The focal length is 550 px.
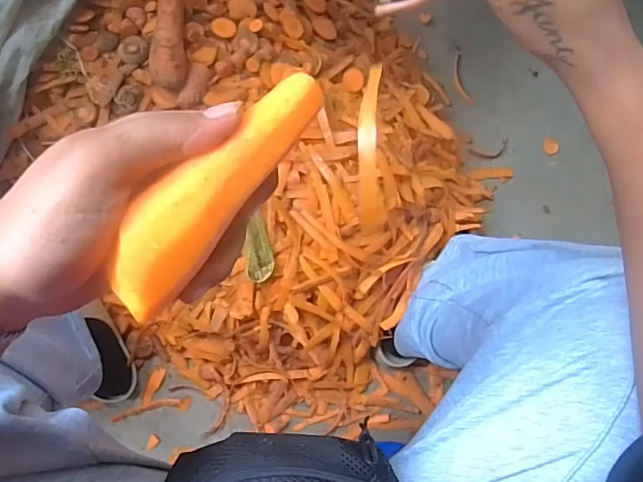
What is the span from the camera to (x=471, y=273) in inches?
23.52

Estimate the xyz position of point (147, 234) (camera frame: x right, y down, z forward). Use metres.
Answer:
(-0.056, -0.003, 0.172)

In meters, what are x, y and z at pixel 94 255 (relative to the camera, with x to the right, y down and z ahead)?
(-0.075, 0.004, 0.170)

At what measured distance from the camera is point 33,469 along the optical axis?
29.1 cm

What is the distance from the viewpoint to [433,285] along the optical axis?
0.645 m

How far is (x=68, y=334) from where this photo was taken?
522 mm

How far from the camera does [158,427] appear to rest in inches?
27.37

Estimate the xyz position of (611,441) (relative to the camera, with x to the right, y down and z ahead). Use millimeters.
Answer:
(207, 124, 321)

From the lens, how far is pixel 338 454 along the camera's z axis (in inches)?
13.93

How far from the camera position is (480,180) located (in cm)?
81.0

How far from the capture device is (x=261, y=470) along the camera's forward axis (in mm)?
320

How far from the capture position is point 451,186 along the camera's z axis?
768 mm
